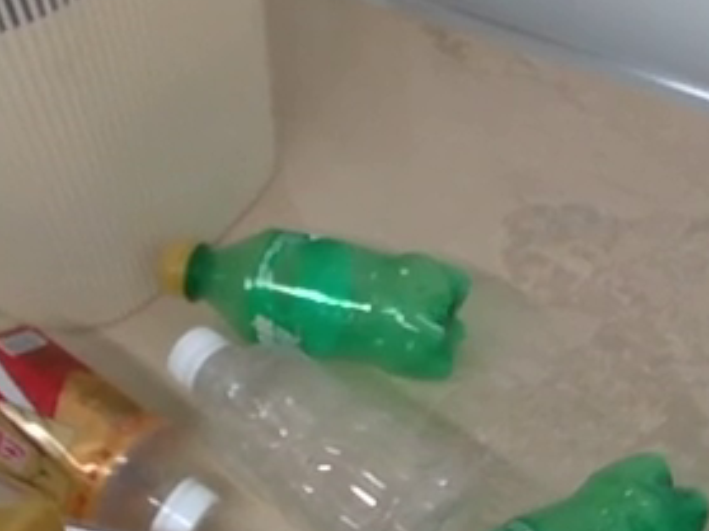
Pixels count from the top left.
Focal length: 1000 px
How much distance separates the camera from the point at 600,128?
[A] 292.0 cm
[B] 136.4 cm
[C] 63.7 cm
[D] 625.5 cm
[C]

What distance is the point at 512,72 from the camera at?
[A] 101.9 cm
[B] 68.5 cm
[B]

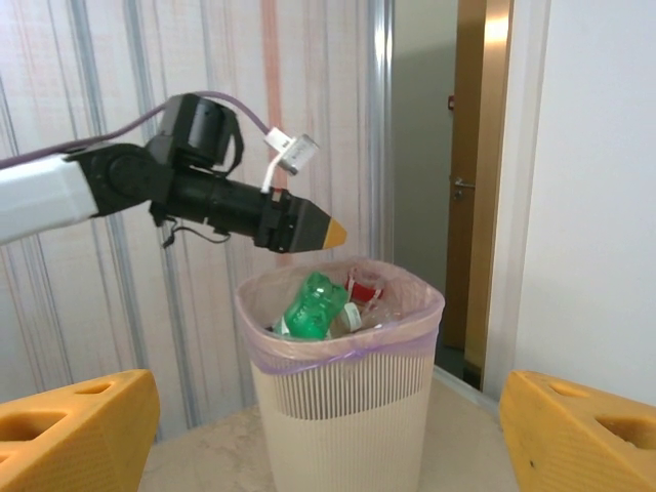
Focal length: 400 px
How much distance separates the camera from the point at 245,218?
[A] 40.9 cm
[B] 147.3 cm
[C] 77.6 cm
[A]

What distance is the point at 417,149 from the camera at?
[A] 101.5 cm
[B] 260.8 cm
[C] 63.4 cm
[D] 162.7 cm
[B]

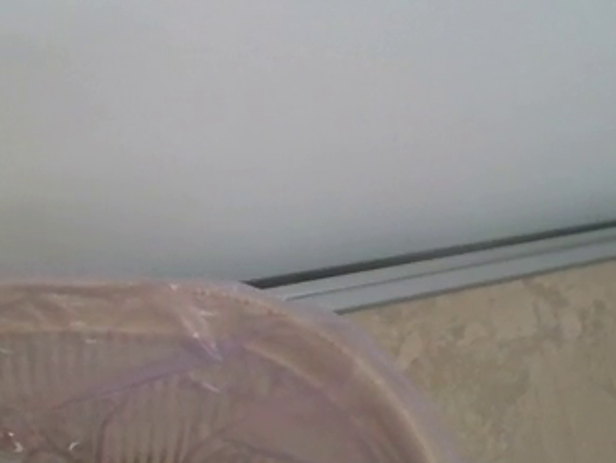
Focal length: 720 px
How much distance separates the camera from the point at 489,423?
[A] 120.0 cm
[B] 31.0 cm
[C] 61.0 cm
[C]

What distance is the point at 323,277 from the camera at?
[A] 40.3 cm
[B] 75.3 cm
[B]

